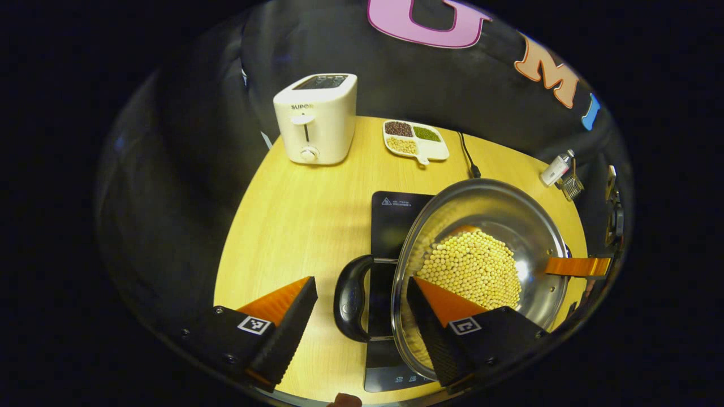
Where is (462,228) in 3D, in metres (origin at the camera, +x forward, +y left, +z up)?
(0.204, -0.127, -0.031)

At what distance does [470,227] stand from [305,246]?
229mm

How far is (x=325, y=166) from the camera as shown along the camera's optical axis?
0.333 meters

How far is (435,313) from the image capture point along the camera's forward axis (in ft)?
0.269

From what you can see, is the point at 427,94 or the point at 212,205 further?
the point at 212,205

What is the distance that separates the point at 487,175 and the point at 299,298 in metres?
0.478

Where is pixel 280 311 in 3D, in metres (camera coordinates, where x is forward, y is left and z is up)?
(0.084, 0.049, -0.071)

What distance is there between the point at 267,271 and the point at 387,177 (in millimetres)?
272

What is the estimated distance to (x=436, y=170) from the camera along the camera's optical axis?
359 millimetres

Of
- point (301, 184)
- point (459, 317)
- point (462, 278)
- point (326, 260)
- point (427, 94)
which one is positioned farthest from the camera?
point (427, 94)

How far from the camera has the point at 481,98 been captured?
323 millimetres

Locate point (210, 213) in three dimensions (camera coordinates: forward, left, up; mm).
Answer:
(423, 480, -24)

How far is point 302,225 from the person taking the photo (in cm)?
26.0

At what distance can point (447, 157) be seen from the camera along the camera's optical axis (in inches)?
14.53

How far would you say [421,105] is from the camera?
0.404 meters

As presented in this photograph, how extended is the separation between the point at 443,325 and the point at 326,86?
41.5cm

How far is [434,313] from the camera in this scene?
82mm

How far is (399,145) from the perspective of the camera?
14.75 inches

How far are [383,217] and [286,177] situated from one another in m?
0.199

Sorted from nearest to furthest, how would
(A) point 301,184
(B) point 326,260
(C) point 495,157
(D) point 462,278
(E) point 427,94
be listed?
(D) point 462,278 → (B) point 326,260 → (A) point 301,184 → (E) point 427,94 → (C) point 495,157

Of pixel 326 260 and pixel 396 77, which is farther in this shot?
pixel 396 77

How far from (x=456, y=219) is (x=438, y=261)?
0.062 m
